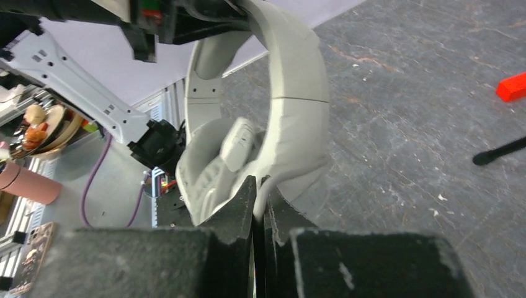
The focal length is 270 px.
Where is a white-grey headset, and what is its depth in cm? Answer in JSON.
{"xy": [232, 152], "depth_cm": 16.1}
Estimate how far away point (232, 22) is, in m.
0.199
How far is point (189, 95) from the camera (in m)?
0.275
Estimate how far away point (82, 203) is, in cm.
64.0
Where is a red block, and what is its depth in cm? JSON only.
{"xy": [512, 85], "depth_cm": 39.8}
